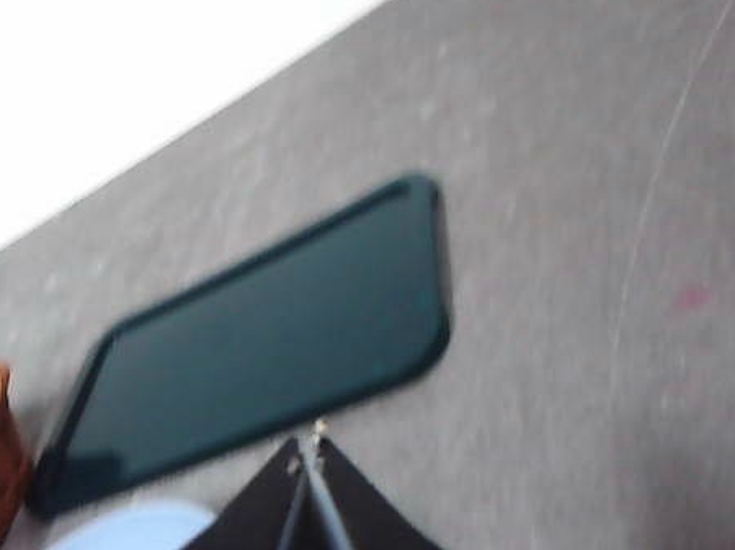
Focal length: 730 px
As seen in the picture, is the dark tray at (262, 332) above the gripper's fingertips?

Yes.

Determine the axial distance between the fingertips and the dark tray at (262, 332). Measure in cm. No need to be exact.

The dark tray at (262, 332) is 27cm ahead.

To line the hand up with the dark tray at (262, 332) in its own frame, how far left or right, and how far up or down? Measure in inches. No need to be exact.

Go 1in to the left and 3in down.

